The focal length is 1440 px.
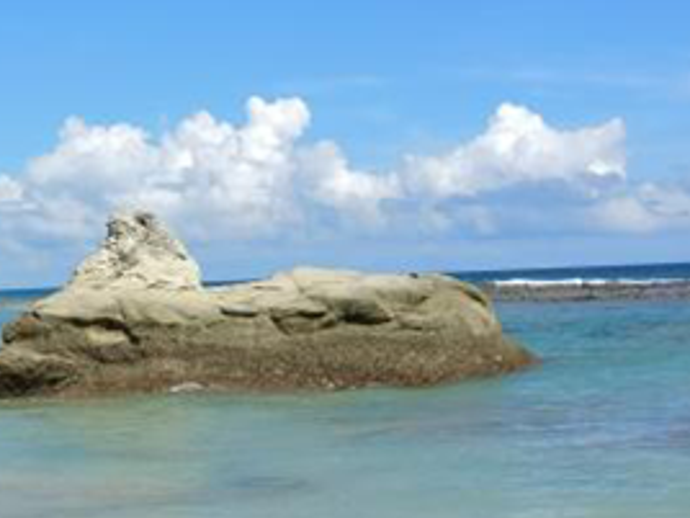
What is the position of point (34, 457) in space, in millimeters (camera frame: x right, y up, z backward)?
(-3349, -2157, -15344)

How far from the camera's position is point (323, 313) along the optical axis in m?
24.1

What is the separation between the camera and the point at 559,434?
16.8 m

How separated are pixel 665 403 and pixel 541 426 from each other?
3.51m

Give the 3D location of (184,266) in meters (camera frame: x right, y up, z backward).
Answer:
(-3.28, -0.16, -29.27)

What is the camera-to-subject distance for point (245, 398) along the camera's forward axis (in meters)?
22.2

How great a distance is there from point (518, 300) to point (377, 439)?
59.8 meters

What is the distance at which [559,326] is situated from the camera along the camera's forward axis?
46075 mm

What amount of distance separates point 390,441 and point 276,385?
24.1ft

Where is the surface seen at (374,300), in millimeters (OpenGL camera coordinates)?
(465, -684, -24328)

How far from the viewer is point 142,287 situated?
2783 cm

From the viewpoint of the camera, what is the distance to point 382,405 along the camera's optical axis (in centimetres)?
2044

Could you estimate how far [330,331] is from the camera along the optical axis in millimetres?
24003

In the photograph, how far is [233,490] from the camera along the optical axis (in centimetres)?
1282

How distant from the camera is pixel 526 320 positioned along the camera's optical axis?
2037 inches

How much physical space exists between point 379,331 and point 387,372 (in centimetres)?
78

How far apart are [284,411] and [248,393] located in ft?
9.98
